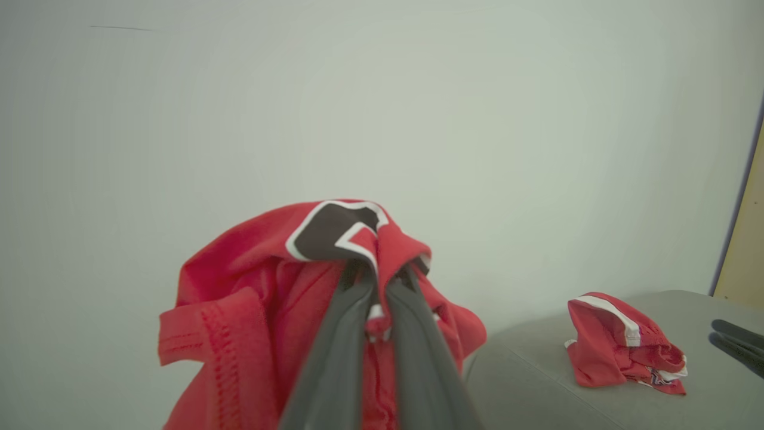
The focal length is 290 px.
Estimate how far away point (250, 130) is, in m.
0.431
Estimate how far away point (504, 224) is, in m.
0.694
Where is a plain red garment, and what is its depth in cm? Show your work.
Position in the image: (622, 351)
Edges: (624, 382), (630, 306)
Apparent size = √((630 - 624)² + (382 - 306)²) = 76 px
Physical size ≈ 12.8 cm
Depth = focal length · physical size / apparent size = 290 · 12.8 / 76 = 48.8 cm
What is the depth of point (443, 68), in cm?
55.1
